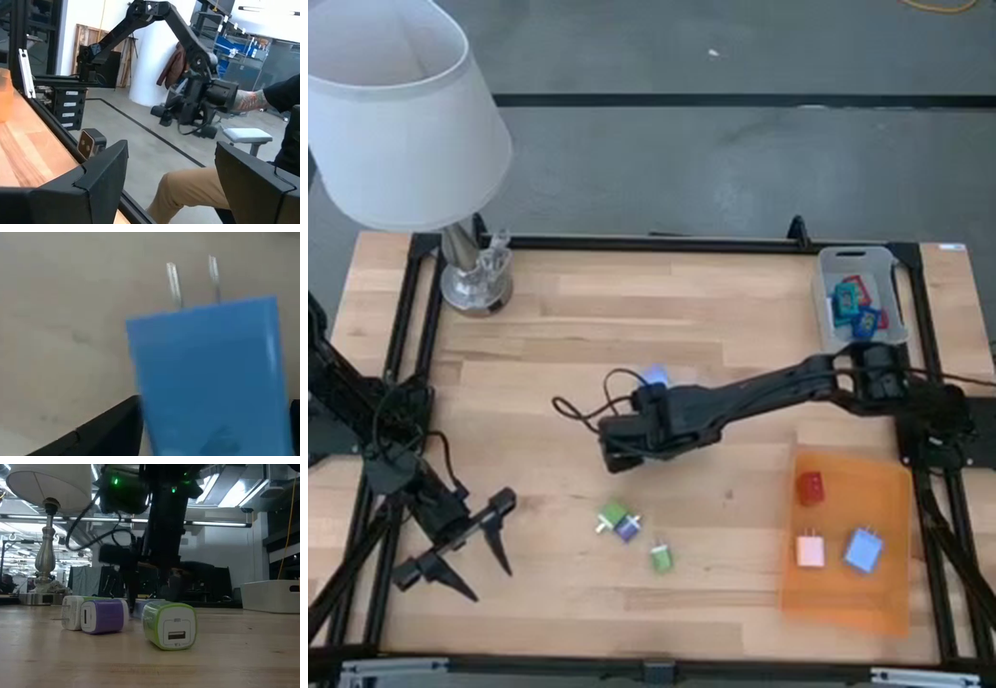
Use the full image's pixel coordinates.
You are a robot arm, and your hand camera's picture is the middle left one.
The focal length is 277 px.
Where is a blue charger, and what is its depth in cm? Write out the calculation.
Position in the image: (211, 392)
Edges: (137, 380), (282, 363)
Apparent size = sqrt((282 - 137)^2 + (380 - 363)^2) = 146 px
Physical size: about 4.7 cm
Depth = focal length * physical size / apparent size = 277 * 4.7 / 146 = 8.9 cm
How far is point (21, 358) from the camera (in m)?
0.118
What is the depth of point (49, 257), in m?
0.111
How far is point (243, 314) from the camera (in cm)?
8.6
